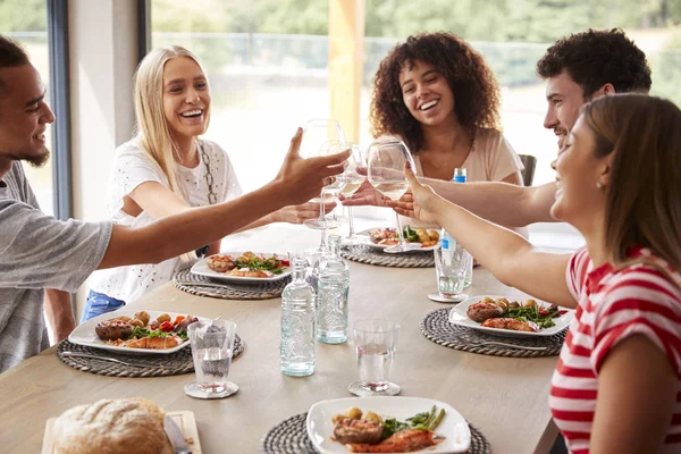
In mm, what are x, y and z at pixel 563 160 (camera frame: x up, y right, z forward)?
(108, 363, 1352)

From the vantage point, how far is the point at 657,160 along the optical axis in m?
1.23

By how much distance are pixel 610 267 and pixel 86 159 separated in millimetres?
3578

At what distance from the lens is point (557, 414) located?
131 cm

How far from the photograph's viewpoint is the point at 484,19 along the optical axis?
4.09 metres

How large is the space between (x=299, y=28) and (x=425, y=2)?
71 centimetres

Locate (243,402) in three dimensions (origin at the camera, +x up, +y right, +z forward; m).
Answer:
(-0.33, -0.18, 1.57)

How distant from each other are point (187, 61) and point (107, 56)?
1354 mm

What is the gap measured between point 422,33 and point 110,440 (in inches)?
102

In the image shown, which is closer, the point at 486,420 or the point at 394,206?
the point at 486,420

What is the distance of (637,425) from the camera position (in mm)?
1156

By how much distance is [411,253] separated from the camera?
286 centimetres

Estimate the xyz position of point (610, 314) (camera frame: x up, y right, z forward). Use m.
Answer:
(-0.13, 0.39, 1.20)

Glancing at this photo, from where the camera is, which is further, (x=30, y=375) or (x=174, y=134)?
(x=174, y=134)

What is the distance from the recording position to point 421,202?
2.07m

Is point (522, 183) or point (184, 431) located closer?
point (184, 431)

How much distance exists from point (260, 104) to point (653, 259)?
11.7 feet

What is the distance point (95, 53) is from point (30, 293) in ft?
7.76

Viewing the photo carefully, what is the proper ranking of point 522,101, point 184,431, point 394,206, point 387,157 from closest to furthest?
1. point 184,431
2. point 387,157
3. point 394,206
4. point 522,101

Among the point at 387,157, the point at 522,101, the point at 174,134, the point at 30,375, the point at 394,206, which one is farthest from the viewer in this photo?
the point at 522,101

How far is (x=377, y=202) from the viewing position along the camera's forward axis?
2664 millimetres

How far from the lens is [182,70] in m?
3.07

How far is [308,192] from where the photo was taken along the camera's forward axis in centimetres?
205
